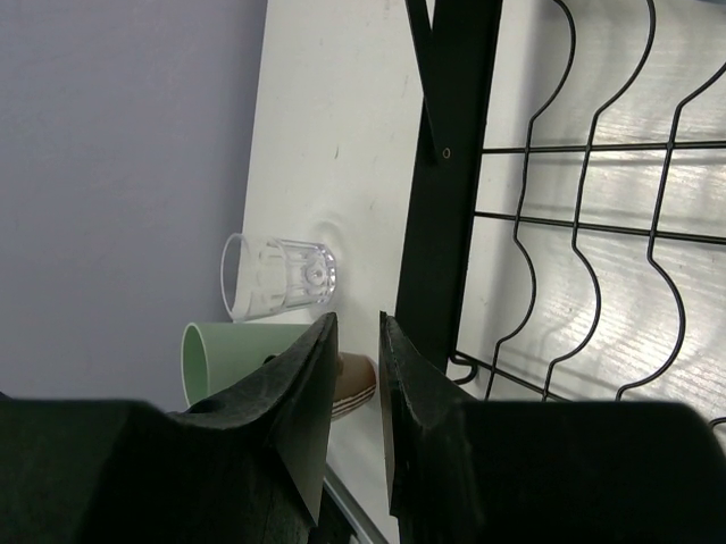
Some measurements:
Tell me the distance between the spot at pixel (145, 475) and the spot at pixel (605, 49). (Unit: cm) No need to be exact. Say it as you would aloud. Twenty-seven centimetres.
Is it the spot at pixel (261, 41) or the spot at pixel (322, 371) that's farther from the camera? The spot at pixel (261, 41).
The spot at pixel (81, 236) or the spot at pixel (145, 475), farther from camera? The spot at pixel (81, 236).
Please report the distance between the lens and the spot at pixel (605, 49). (Unit: cm) No need to be exact. Say it as you would aloud. Twenty-three centimetres.
Tell me the distance between the camera and the spot at pixel (119, 457). (Unit: cm) No need to be exact. Say it as you would aloud. Four centimetres.
If I'm looking through this camera, how far away is the spot at pixel (569, 426) in cm? No need to be exact. Say it as you would aloud. Three centimetres.
If I drew a straight line from the spot at pixel (322, 371) to the spot at pixel (81, 236), how long would it be in cm? No need to be exact. Say it as you would aloud. Fifty-seven centimetres.
Tell me how far it is between the spot at pixel (119, 457) and the spot at pixel (261, 41). (Unit: cm) No need to be exact. Say it as you would aloud. Sixty-eight centimetres.
